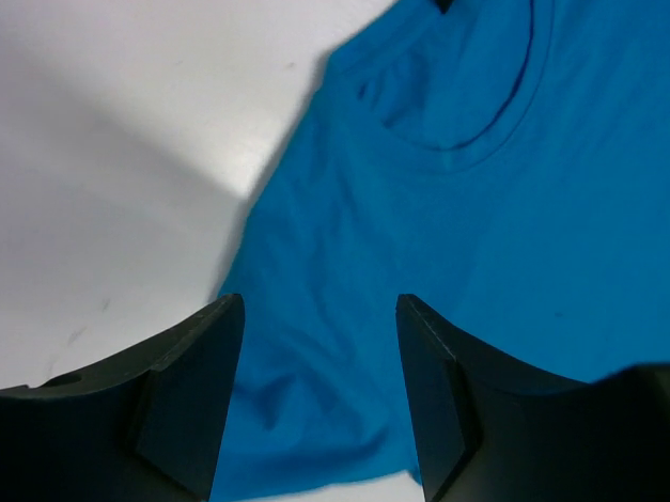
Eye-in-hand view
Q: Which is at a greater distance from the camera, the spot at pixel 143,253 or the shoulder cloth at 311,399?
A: The shoulder cloth at 311,399
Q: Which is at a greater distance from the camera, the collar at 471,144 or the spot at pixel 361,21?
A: The collar at 471,144
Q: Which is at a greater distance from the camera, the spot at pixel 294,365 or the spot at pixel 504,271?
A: The spot at pixel 504,271
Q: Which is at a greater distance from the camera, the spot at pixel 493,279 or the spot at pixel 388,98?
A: The spot at pixel 493,279
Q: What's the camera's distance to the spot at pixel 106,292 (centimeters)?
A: 20.7cm
